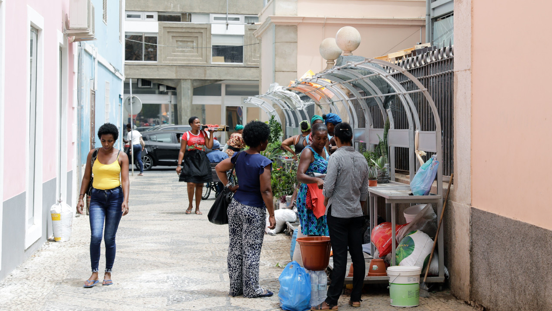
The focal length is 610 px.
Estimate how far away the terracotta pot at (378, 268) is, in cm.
614.8
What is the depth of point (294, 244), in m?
6.949
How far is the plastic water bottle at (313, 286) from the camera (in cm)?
550.8
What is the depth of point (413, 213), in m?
6.434
